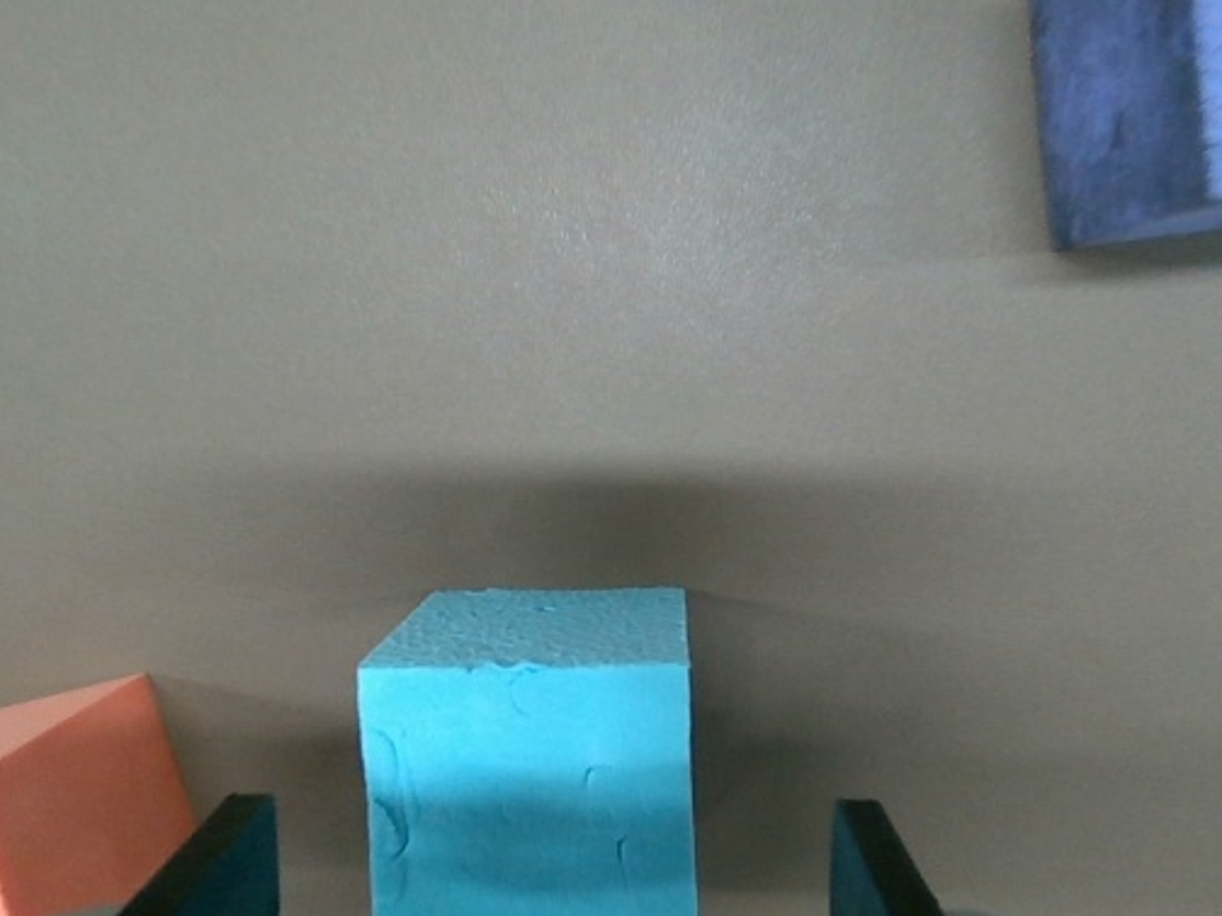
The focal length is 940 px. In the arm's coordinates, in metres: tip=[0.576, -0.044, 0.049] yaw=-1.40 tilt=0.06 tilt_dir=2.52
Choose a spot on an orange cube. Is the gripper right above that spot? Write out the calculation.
Orange cube: at (3, 820)
Where the gripper would land: (558, 820)
Error right in the image: about -0.103 m
Error up in the image: about -0.002 m
Image right, in the arm's axes = (cos(yaw), sin(yaw)) = (cos(-1.40), sin(-1.40)) = (0.170, -0.985)
Image up, in the arm's axes = (-sin(yaw), cos(yaw)) = (0.985, 0.170)
Move = error right * image right + error up * image up = -0.103 * (0.170, -0.985) + (-0.002) * (0.985, 0.170) = (-0.019, 0.101) m
Target = tip + move = (0.576, -0.044) + (-0.019, 0.101) = (0.557, 0.057) m
Length of the move = sqrt((-0.019)^2 + 0.101^2) = 0.103 m
Lined up (within 0.02 m)? 0.103 >= 0.02, so no
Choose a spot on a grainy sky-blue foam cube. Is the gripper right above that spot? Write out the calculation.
Grainy sky-blue foam cube: at (525, 715)
Where the gripper would land: (558, 820)
Error right in the image: about -0.005 m
Error up in the image: about 0.020 m
Image right, in the arm's axes = (cos(yaw), sin(yaw)) = (cos(-1.40), sin(-1.40)) = (0.170, -0.985)
Image up, in the arm's axes = (-sin(yaw), cos(yaw)) = (0.985, 0.170)
Move = error right * image right + error up * image up = -0.005 * (0.170, -0.985) + 0.020 * (0.985, 0.170) = (0.019, 0.008) m
Target = tip + move = (0.576, -0.044) + (0.019, 0.008) = (0.595, -0.036) m
Length of the move = sqrt(0.019^2 + 0.008^2) = 0.021 m
Lined up (within 0.02 m)? 0.021 >= 0.02, so no
